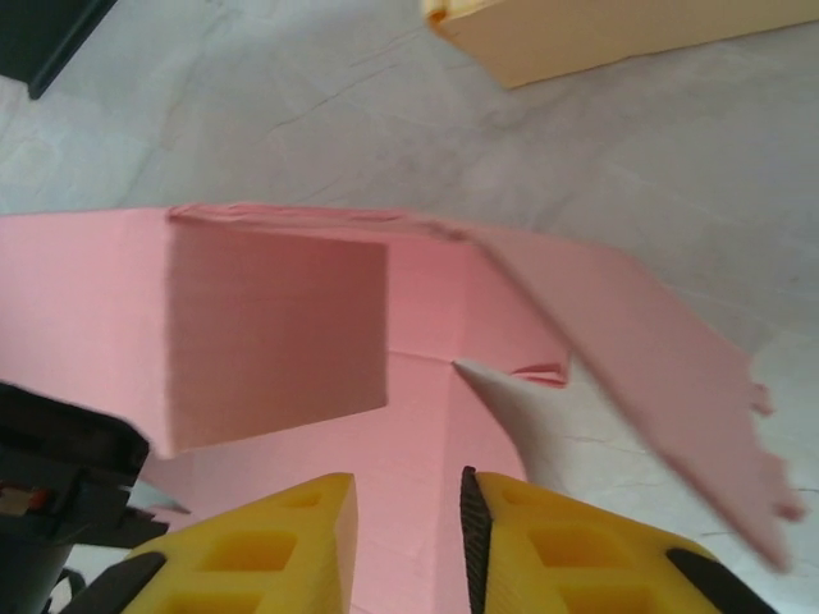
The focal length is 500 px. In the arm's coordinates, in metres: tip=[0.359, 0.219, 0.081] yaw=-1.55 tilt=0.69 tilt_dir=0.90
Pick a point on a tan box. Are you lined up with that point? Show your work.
Tan box: at (527, 41)
Going straight down, the gripper lands at: (534, 417)
Error right in the picture ≈ 0.008 m
Error up in the picture ≈ 0.098 m
Picture right, in the arm's axes = (cos(yaw), sin(yaw)) = (cos(-1.55), sin(-1.55)) = (0.021, -1.000)
Picture up, in the arm's axes = (-sin(yaw), cos(yaw)) = (1.000, 0.021)
Move = error right × picture right + error up × picture up = 0.008 × (0.021, -1.000) + 0.098 × (1.000, 0.021) = (0.098, -0.006) m
Target = tip + move = (0.359, 0.219) + (0.098, -0.006) = (0.457, 0.213) m
Distance to move = √(0.098² + (-0.006)²) = 0.098 m
Lined up (within 0.02 m)? 0.098 ≥ 0.02, so no
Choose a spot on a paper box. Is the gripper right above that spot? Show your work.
Paper box: at (209, 325)
Going straight down, the gripper lands at: (534, 417)
Error right in the picture ≈ -0.022 m
Error up in the picture ≈ 0.033 m
Picture right, in the arm's axes = (cos(yaw), sin(yaw)) = (cos(-1.55), sin(-1.55)) = (0.021, -1.000)
Picture up, in the arm's axes = (-sin(yaw), cos(yaw)) = (1.000, 0.021)
Move = error right × picture right + error up × picture up = -0.022 × (0.021, -1.000) + 0.033 × (1.000, 0.021) = (0.033, 0.023) m
Target = tip + move = (0.359, 0.219) + (0.033, 0.023) = (0.392, 0.242) m
Distance to move = √(0.033² + 0.023²) = 0.040 m
Lined up (within 0.02 m)? 0.040 ≥ 0.02, so no
